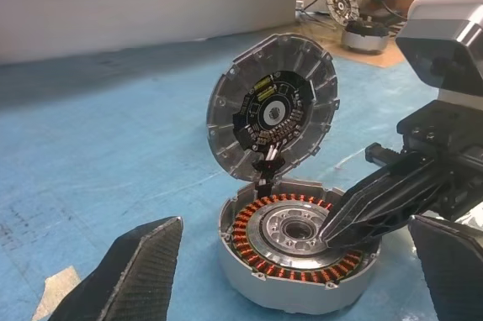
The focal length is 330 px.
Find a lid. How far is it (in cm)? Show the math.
Position in the image: (273, 103)
Opposite edges: (210, 147), (333, 68)
Apparent span = sqrt((333 - 210)**2 + (147 - 68)**2) = 146 px
True span ~ 8.3 cm
Depth = focal length * true span / apparent span = 330 * 8.3 / 146 = 18.8 cm
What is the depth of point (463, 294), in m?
0.077
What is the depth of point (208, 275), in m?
0.195
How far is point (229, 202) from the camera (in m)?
0.202
